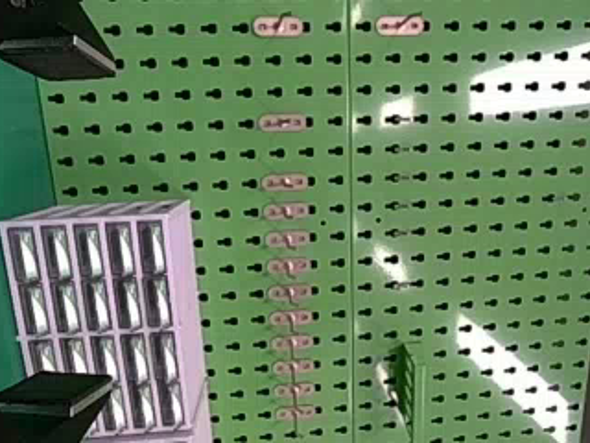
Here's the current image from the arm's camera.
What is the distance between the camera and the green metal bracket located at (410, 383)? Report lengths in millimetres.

Looking through the camera, the green metal bracket located at (410, 383) is about 724 mm away.

